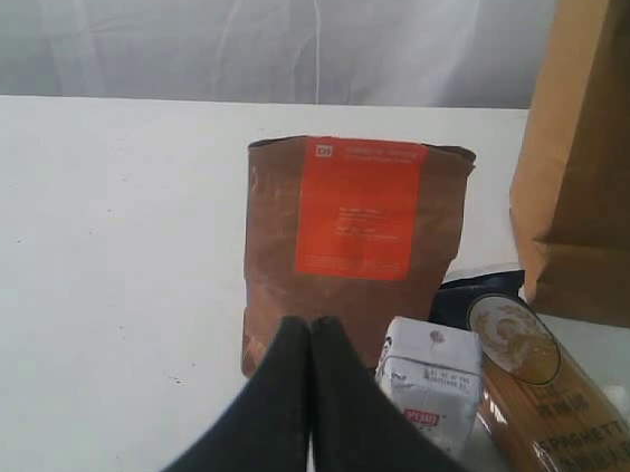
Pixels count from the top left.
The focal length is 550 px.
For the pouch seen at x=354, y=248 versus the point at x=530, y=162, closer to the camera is the pouch seen at x=354, y=248.
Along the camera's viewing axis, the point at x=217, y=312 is 418 mm out.
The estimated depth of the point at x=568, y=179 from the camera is 375 mm.
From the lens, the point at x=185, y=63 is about 758 mm away.
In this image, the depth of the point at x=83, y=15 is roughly 720 mm.
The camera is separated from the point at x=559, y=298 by 437 mm.
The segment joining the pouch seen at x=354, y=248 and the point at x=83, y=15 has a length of 605 mm.
